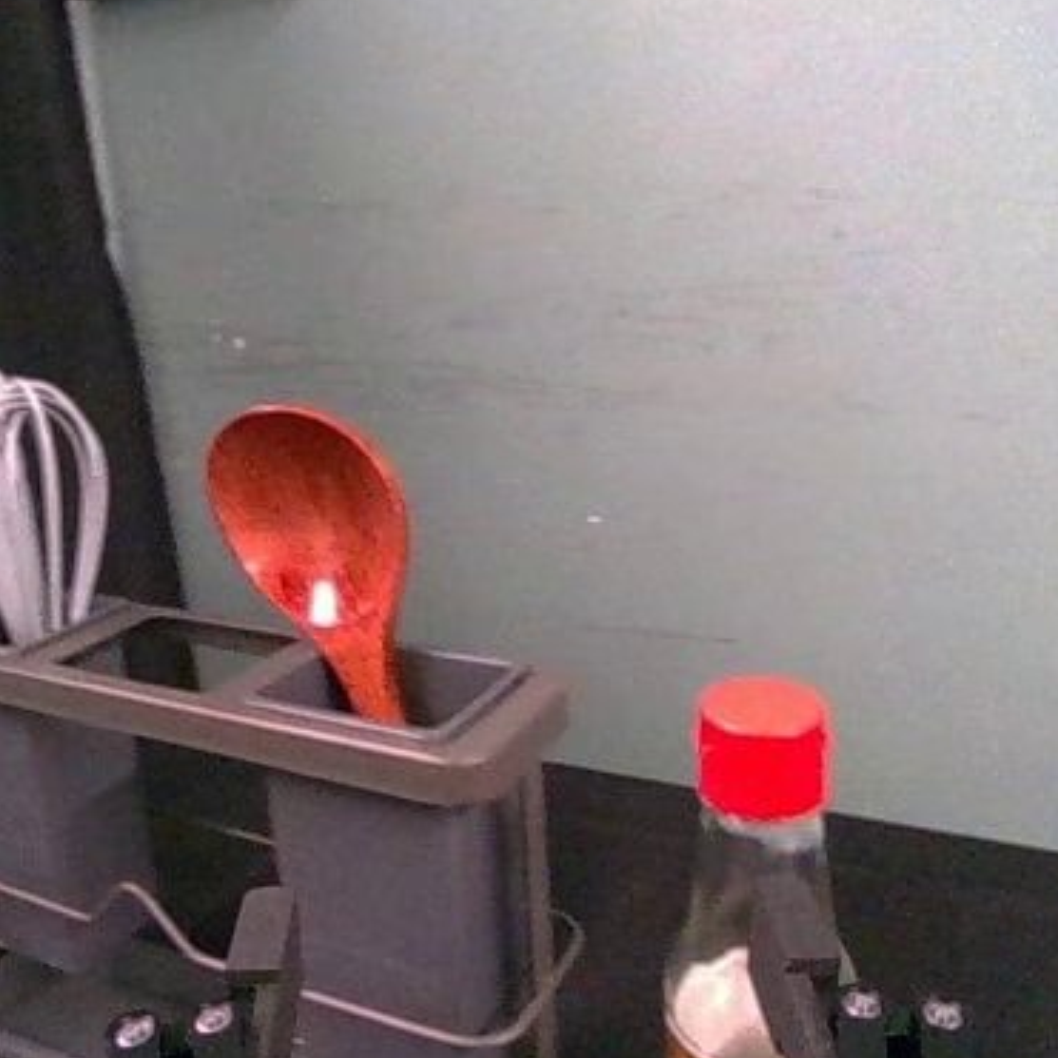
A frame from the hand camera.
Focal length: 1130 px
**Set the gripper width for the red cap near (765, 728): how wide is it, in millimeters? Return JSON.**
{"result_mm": 29}

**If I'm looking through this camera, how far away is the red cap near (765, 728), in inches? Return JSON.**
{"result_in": 9.8}

